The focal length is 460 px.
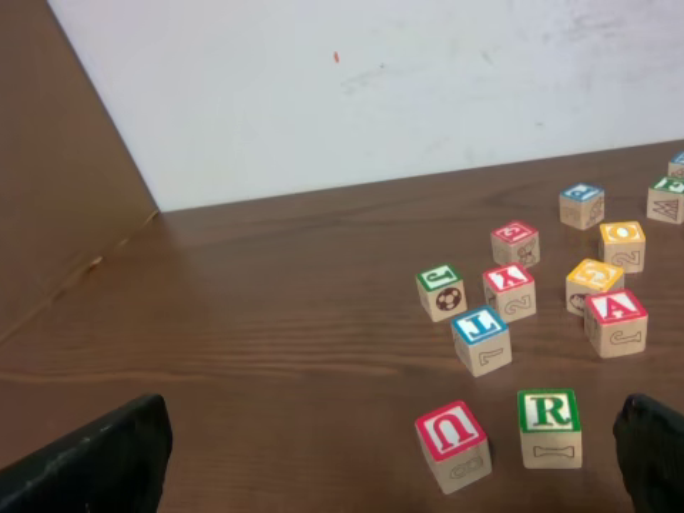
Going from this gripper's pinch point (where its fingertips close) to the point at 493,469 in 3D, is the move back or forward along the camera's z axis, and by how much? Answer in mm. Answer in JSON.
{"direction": "forward", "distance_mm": 151}

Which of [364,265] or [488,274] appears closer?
[488,274]

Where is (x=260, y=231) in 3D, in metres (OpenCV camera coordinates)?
(-0.102, -0.032, 0.601)

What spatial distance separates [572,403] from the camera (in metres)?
0.231

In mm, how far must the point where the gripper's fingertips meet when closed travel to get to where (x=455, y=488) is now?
179

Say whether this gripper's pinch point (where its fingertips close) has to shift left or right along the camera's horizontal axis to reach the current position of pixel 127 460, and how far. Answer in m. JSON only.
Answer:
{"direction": "left", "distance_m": 0.047}

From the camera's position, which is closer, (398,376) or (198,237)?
(398,376)

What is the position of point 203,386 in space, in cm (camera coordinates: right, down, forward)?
(-10.8, 10.3, 37.6)

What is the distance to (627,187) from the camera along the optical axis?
1.471 feet

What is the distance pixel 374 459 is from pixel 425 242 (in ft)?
0.798

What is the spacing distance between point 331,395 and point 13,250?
445 mm

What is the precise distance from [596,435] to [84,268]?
62.6 centimetres

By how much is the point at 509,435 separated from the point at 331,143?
1.516ft

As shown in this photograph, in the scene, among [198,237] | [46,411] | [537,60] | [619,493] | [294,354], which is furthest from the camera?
[198,237]

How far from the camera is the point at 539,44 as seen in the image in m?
0.496

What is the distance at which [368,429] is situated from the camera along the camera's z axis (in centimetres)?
29.4

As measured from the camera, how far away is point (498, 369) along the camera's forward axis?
0.990ft

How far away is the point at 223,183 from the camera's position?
27.92 inches

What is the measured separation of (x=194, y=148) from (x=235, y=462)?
1.645ft

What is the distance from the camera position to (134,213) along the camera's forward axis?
0.724m

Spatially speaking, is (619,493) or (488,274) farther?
(488,274)

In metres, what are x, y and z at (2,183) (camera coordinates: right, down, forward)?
(-0.380, -0.083, 0.558)

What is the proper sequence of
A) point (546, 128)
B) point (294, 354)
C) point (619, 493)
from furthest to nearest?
point (546, 128) > point (294, 354) > point (619, 493)

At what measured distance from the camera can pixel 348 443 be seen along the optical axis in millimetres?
289

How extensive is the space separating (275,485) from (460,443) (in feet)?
0.388

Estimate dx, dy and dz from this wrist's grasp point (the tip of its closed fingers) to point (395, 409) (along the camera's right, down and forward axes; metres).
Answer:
(0.026, 0.066, 0.206)

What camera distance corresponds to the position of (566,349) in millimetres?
298
